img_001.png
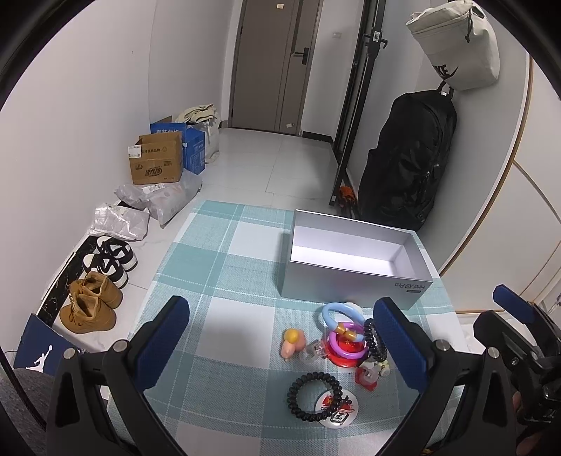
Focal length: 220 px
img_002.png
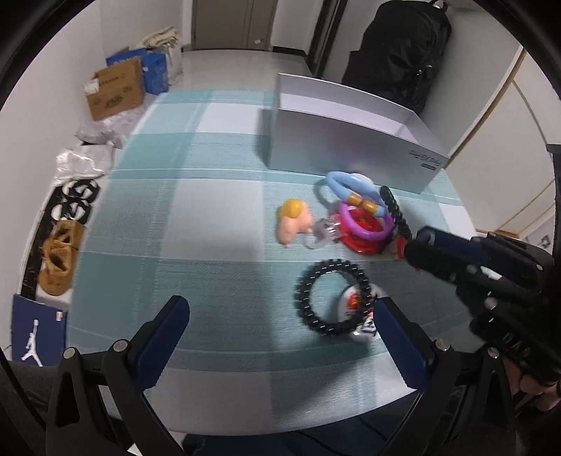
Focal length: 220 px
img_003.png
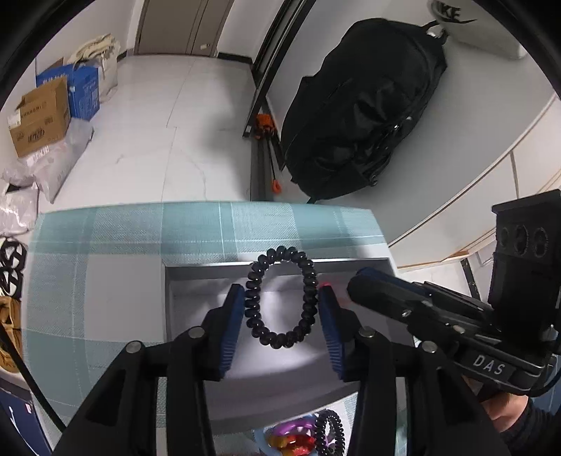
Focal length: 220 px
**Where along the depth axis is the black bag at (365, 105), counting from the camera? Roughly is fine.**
29 centimeters

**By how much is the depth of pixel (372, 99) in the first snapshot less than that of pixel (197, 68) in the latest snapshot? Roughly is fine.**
25 centimeters

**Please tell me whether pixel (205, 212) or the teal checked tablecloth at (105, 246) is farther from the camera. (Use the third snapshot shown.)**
Pixel (205, 212)

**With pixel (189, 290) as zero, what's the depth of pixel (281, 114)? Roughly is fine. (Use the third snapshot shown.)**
83 centimeters

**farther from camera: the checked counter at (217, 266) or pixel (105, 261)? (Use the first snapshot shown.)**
Pixel (105, 261)

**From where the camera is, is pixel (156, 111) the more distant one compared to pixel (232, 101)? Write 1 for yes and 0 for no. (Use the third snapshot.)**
0

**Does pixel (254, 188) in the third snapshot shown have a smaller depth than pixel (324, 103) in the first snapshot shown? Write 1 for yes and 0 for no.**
1

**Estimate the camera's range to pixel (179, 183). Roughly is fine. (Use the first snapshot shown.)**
100 centimeters

